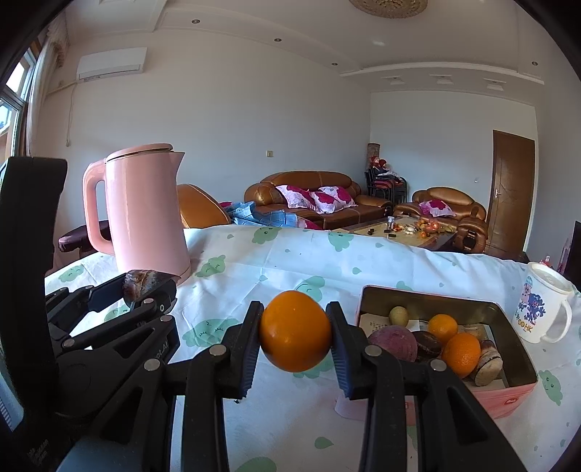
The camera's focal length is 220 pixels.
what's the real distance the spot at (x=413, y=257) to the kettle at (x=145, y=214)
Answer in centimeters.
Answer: 42.4 cm
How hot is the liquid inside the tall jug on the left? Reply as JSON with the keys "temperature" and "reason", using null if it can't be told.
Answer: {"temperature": null, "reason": "The photo can't show the temperature of anything inside the jug."}
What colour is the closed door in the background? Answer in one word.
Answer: Brown
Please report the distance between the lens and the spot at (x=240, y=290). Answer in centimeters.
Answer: 33.0 cm
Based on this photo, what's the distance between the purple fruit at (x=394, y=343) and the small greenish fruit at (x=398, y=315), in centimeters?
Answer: 8.6 cm
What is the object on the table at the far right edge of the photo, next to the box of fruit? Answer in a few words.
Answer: A white mug with a printed design
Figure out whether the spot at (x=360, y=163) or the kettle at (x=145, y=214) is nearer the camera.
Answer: the kettle at (x=145, y=214)
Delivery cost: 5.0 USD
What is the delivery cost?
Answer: The delivery cost is 5.0 USD.
